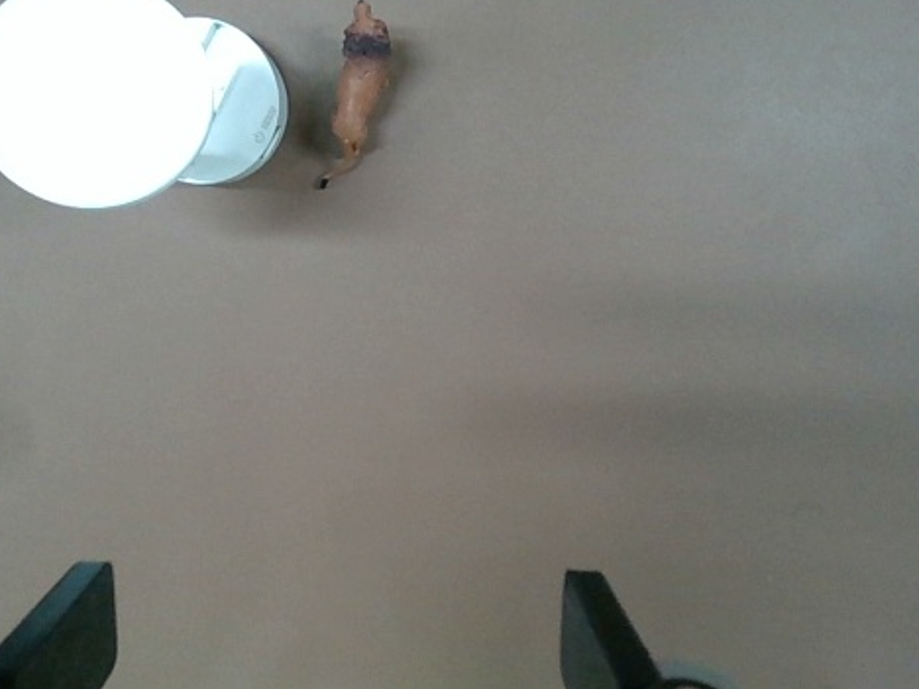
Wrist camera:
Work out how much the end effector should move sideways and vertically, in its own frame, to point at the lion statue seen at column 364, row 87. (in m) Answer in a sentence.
The in-plane displacement from the gripper axis to the lion statue seen at column 364, row 87 amounts to 0.01 m to the left and 0.19 m up.
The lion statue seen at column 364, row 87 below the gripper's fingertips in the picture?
No.
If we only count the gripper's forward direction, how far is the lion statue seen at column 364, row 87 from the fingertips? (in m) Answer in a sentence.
Measured along the approach axis, the fingertips are short of the lion statue seen at column 364, row 87 by 0.38 m.
